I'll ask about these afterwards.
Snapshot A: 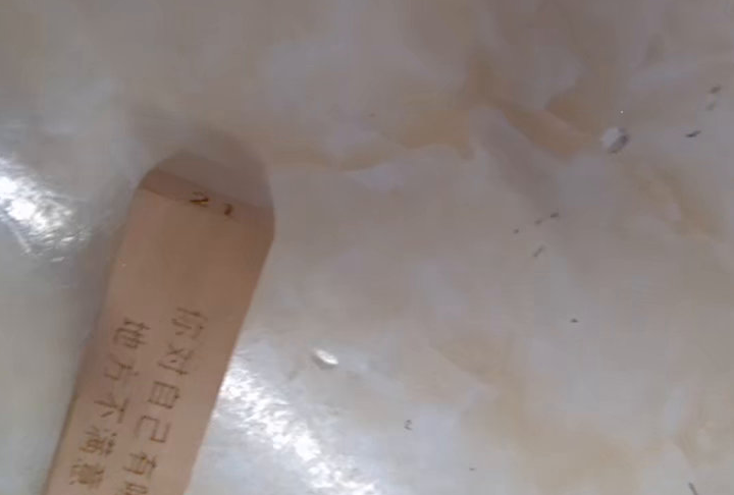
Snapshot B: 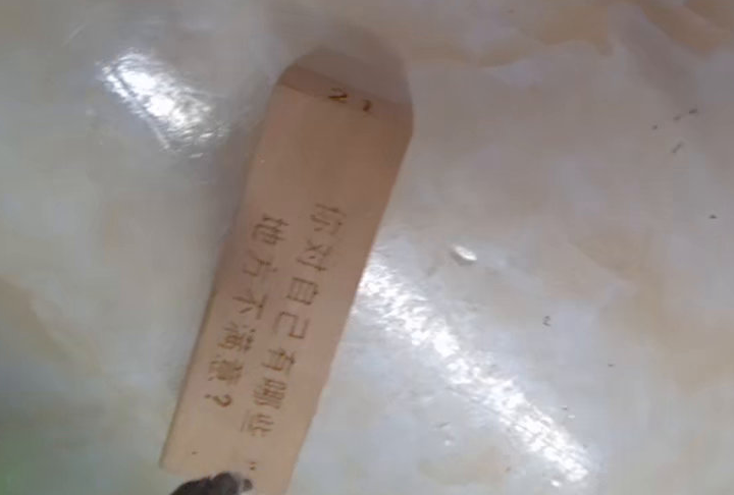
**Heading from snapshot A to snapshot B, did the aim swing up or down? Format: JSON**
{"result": "down"}

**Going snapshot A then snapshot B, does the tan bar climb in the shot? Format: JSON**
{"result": "yes"}

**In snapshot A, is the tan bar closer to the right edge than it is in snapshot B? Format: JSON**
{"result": "no"}

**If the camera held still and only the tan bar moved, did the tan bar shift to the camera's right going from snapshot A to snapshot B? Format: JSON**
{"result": "yes"}

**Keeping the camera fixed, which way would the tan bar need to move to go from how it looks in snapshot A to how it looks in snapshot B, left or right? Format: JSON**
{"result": "right"}

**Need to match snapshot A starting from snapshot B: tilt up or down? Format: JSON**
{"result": "up"}

